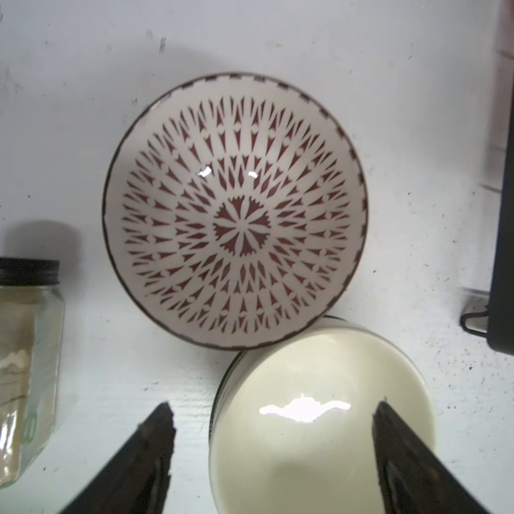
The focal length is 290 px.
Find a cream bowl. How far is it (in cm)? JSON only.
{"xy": [320, 444], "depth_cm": 18.4}
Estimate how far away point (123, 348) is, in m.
0.194
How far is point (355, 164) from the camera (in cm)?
13.2
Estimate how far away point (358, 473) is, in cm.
17.2
